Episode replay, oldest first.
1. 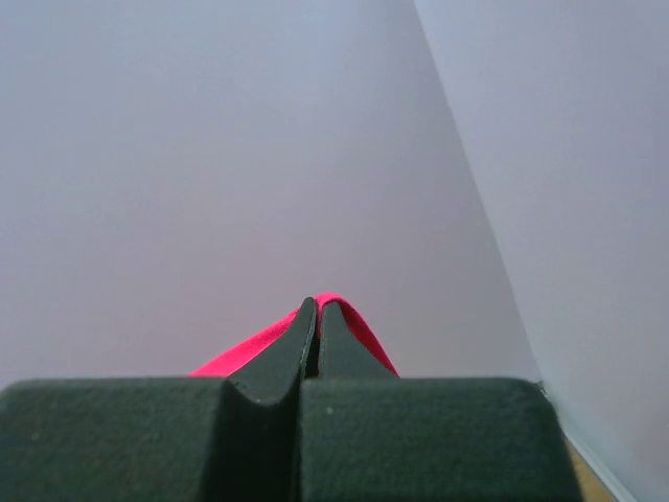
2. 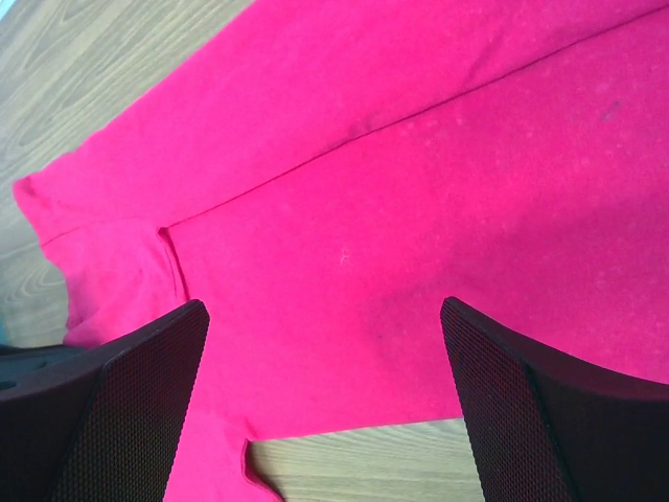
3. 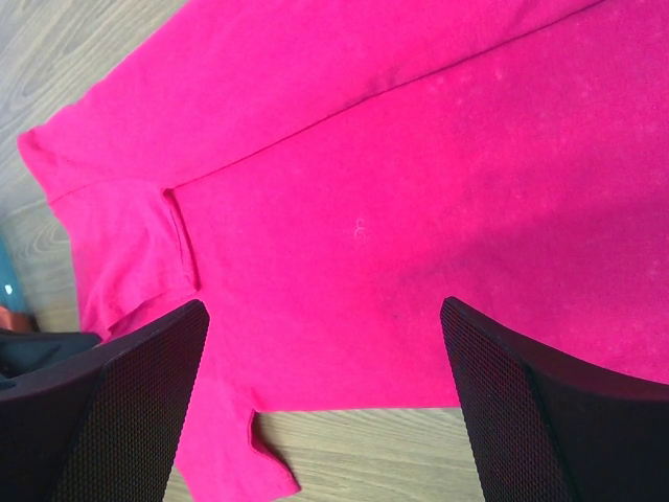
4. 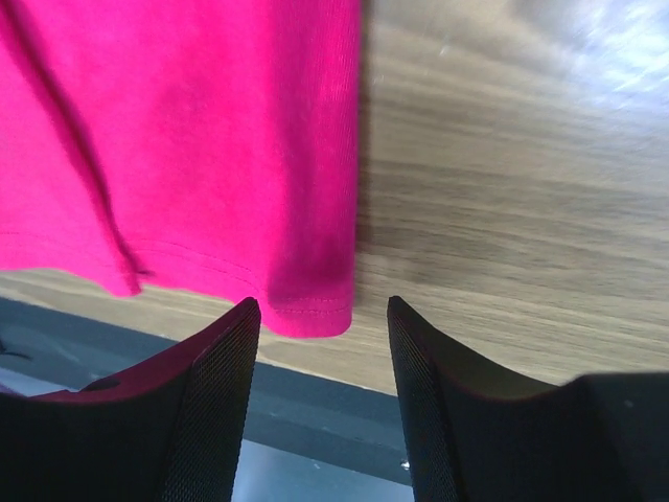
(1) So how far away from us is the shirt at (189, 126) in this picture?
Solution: Around 13.2 cm.
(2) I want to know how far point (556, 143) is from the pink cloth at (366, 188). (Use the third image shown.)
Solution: Around 10.8 cm.
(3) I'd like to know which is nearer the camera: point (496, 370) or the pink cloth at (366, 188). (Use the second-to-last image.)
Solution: That would be point (496, 370).
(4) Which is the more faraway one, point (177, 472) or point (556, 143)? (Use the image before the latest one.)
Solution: It would be point (177, 472).
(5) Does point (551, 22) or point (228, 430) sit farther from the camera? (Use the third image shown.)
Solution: Point (228, 430) is the farther one.
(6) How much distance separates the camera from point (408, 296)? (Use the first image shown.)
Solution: I'd say 72.7 cm.
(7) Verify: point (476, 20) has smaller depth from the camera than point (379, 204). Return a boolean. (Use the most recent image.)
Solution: True
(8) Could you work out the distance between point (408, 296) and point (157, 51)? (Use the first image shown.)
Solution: Roughly 53.5 cm.
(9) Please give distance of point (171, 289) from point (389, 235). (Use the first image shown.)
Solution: Close to 36.1 cm.
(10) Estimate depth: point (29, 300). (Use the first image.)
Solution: Roughly 63.4 cm from the viewpoint.
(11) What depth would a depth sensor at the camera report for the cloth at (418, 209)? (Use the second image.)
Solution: I'd estimate 26.6 cm.
